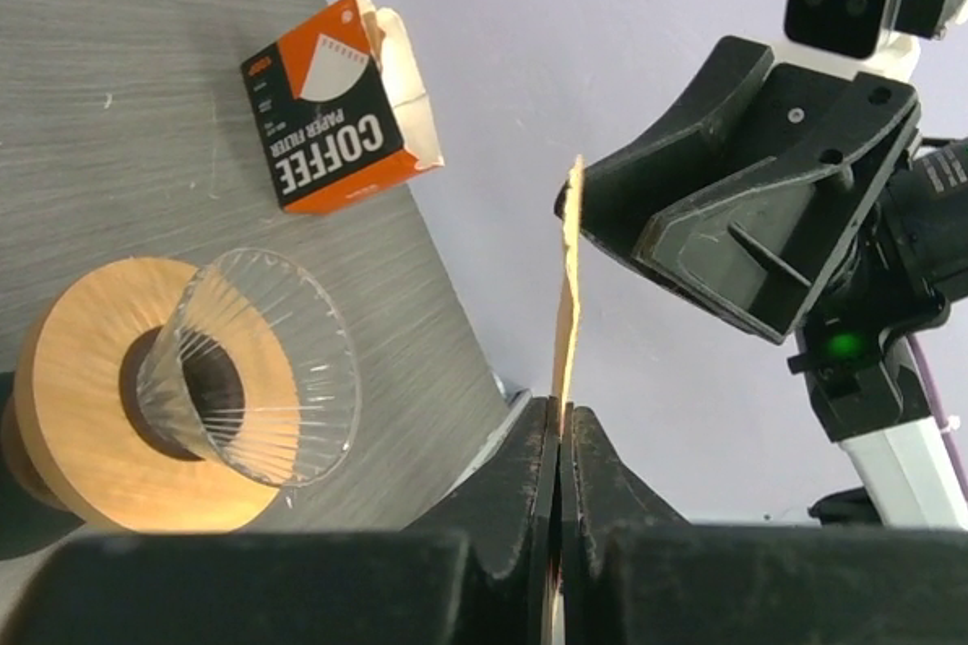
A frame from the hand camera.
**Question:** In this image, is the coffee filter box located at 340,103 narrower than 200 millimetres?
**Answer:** Yep

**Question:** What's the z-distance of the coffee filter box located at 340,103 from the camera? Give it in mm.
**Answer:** About 553 millimetres

